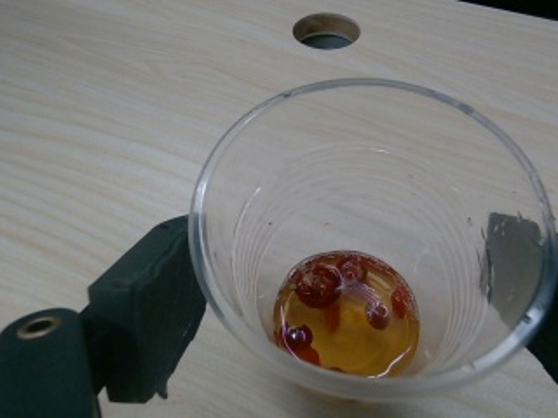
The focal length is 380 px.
Depth estimate for the spot at pixel (435, 298), please. [cm] Round it.

15

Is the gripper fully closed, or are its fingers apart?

Its fingers are apart, around the cup.

Which one is more in the foreground, the wooden table at pixel (72, 112) or the spot at pixel (342, 343)?

spot at pixel (342, 343)

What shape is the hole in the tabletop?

Round.

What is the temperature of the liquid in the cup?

Can't tell from the photo.

So how far away from us is the spot at pixel (539, 397) in this picture (cm)? Round it.

13

